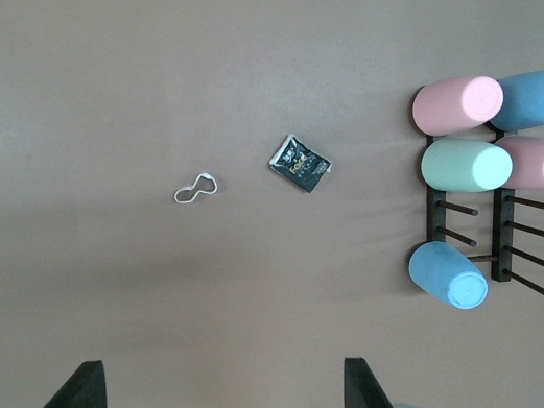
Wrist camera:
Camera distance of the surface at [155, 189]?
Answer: 60.1 cm or so.
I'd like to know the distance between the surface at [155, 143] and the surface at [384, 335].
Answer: I'd say 47.5 cm.
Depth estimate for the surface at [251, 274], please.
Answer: Roughly 63.2 cm from the viewpoint.
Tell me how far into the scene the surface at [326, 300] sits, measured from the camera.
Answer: About 64.7 cm.
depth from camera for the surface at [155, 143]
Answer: I'd estimate 59.2 cm.
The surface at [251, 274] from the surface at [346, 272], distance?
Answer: Straight line: 15.0 cm.
